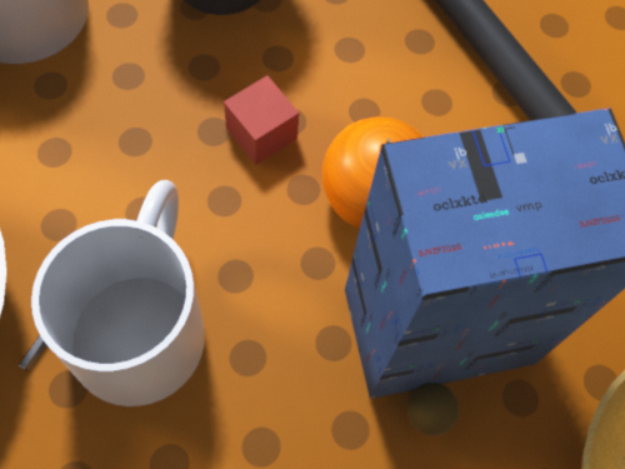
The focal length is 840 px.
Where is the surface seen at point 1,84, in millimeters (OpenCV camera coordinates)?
(-189, -92, 513)

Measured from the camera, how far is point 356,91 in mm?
523

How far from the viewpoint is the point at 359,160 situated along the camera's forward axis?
1.446 feet

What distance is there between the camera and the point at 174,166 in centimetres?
49.7

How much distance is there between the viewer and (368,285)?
39.6cm

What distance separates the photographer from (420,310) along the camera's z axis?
307 millimetres

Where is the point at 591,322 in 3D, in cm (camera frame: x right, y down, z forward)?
(15.8, 4.9, 47.3)

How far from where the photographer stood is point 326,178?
18.00 inches

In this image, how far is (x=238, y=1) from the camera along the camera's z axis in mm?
529

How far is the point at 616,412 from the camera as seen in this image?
42.6 cm

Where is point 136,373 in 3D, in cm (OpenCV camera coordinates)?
(-7.9, 6.2, 38.5)

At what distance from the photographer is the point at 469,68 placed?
0.54 metres
